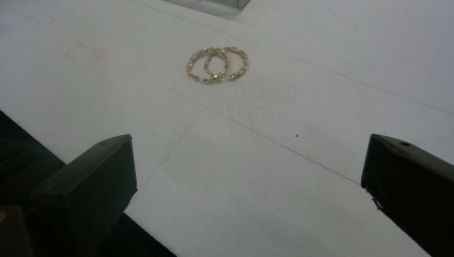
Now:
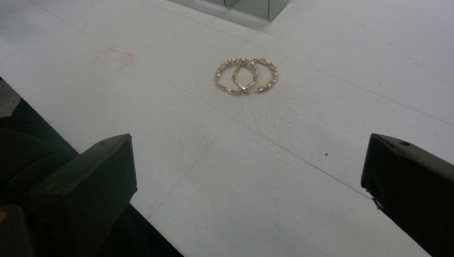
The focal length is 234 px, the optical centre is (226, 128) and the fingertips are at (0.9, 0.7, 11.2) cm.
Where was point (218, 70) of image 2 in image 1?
[189, 60]
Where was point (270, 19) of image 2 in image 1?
[240, 8]
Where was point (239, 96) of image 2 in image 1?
[211, 85]
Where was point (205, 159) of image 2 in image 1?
[179, 147]
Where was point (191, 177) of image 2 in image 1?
[166, 166]
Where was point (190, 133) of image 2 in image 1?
[163, 123]
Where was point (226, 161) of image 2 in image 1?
[200, 148]
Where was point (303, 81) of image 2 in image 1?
[274, 67]
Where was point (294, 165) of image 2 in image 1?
[267, 148]
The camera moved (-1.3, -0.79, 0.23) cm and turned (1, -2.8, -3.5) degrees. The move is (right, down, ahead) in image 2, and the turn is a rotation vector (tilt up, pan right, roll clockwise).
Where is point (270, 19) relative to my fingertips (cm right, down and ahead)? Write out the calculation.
Same point in image 1: (240, 8)
Lens distortion: small
With the camera's turn undone = (240, 8) rotated by (-1, 2.8, 3.5) degrees = (259, 14)
Shift in x = 259 - 270 = -11 px
Pixels from centre = 259 - 226 = 33 px
Depth = (focal length * move right - pixels from centre * move ahead) / shift = (234 * (-1.3) - 33 * 0.23) / (-11) = (-304.2 - 7.59) / (-11) = -311.79 / (-11) = 28.3 cm
Right of the camera = (x - centre x) * depth / focal length = (270 - 226) * 28.3 / 234 = 5.3 cm
Down from the camera = (y - centre y) * depth / focal length = (19 - 128) * 28.3 / 234 = -13.2 cm
From the fingertips = (right, down, depth) - fingertips = (5.3, -13.2, 28.3) - (0.9, 0.7, 11.2) = (4.4, -13.9, 17.1) cm
Would the fingertips close on that exact spot? no
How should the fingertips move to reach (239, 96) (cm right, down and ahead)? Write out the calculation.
Same point in image 1: (211, 85)
Lens distortion: small
With the camera's turn undone = (211, 85) rotated by (-1, 2.8, 3.5) degrees = (225, 89)
Shift in x = 225 - 239 = -14 px
Pixels from centre = 225 - 226 = -1 px
Depth = (focal length * move right - pixels from centre * move ahead) / shift = (234 * (-1.3) - (-1) * 0.23) / (-14) = (-304.2 - (-0.23)) / (-14) = -303.97 / (-14) = 21.7 cm
Right of the camera = (x - centre x) * depth / focal length = (239 - 226) * 21.7 / 234 = 1.2 cm
Down from the camera = (y - centre y) * depth / focal length = (96 - 128) * 21.7 / 234 = -3.0 cm
From the fingertips = (right, down, depth) - fingertips = (1.2, -3.0, 21.7) - (0.9, 0.7, 11.2) = (0.3, -3.7, 10.5) cm
Would the fingertips close on that exact spot? no
